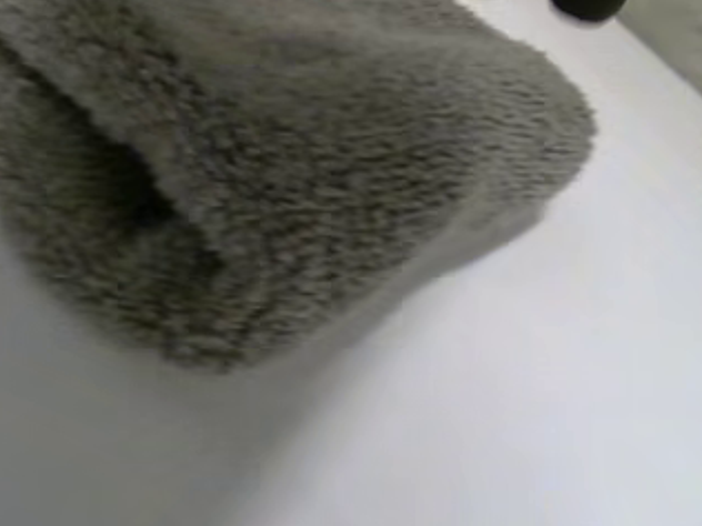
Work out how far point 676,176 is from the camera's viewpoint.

486 millimeters

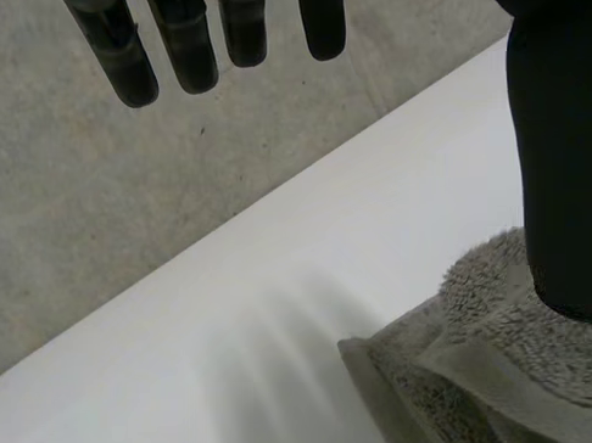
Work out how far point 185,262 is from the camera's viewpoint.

520 millimeters

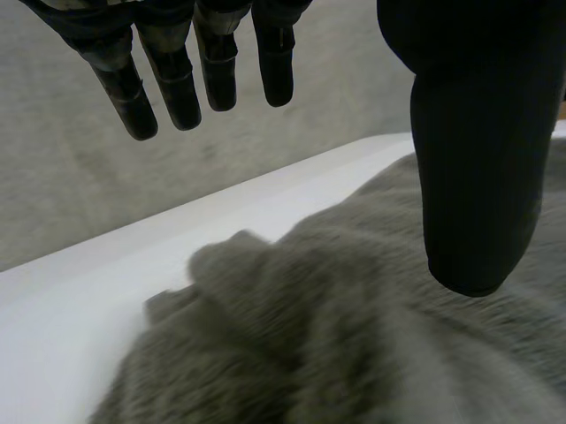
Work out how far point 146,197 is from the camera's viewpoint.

557 millimeters

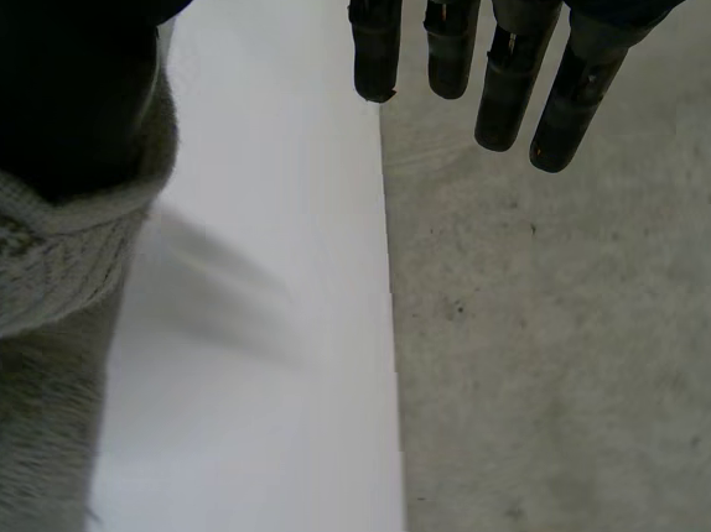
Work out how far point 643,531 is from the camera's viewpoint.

402 millimeters

